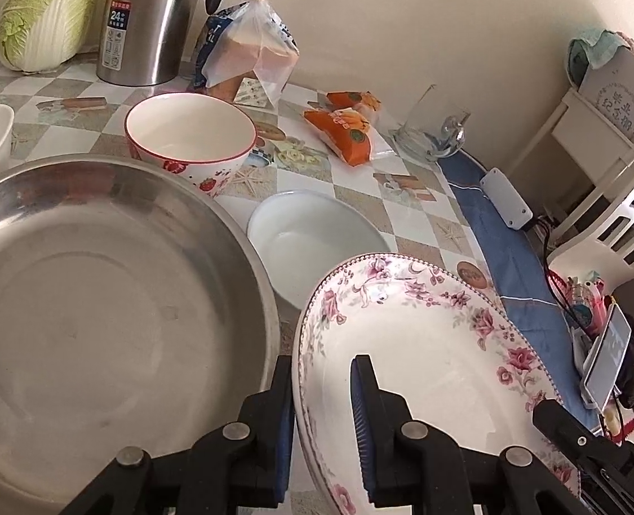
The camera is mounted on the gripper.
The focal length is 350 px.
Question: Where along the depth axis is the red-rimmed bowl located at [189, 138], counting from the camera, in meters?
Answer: 0.311

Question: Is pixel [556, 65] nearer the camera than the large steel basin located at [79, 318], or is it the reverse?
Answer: large steel basin located at [79, 318]

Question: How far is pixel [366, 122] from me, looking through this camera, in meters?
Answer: 0.436

